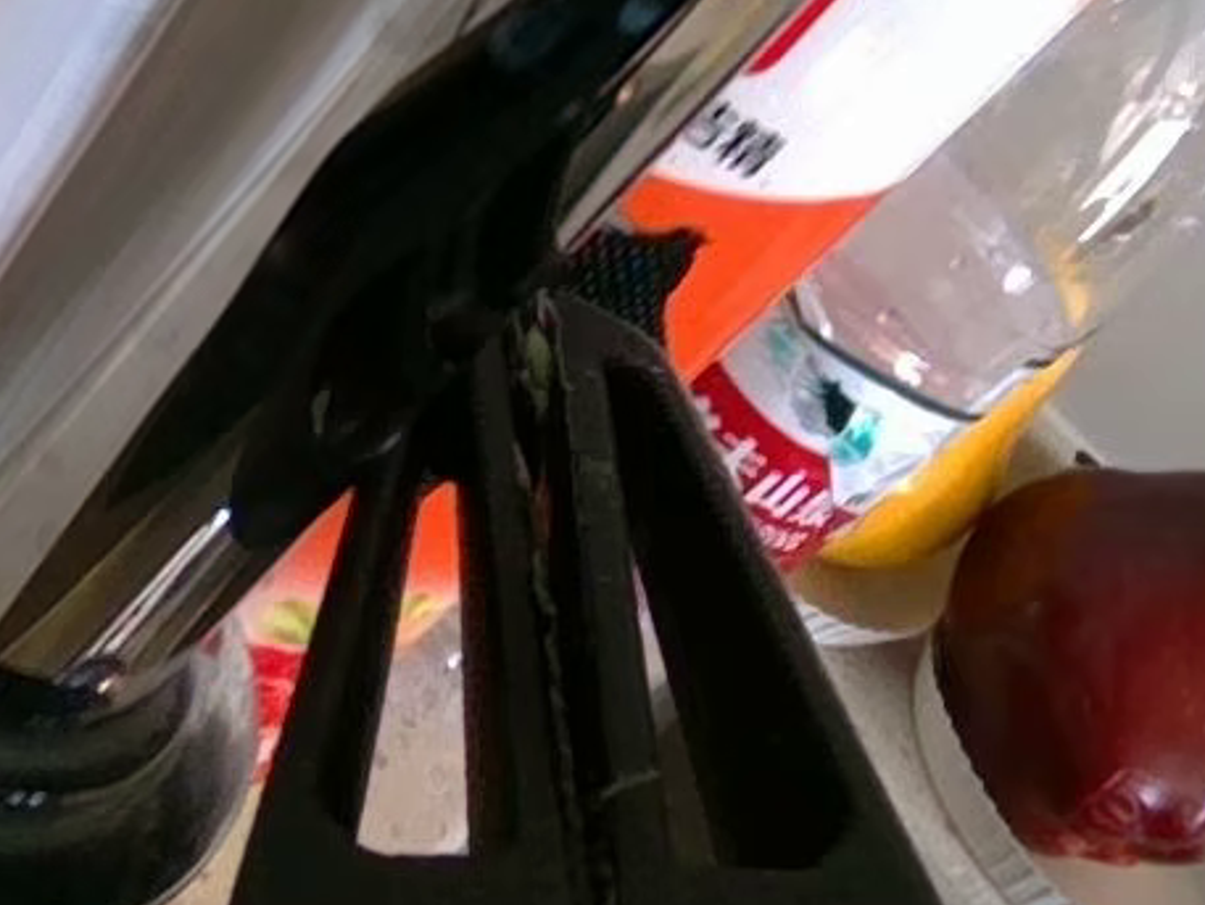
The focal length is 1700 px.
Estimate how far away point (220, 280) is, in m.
0.09
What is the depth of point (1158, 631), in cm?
34.6
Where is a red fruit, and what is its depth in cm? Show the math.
Pixel: (1127, 626)
Endpoints: (1119, 470), (1119, 861)
Span in pixels = 861 - 470 = 391 px
True span ≈ 8.2 cm
Distance from the camera = focal length · true span / span in pixels = 1700 · 8.2 / 391 = 35.7 cm
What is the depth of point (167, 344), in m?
0.09
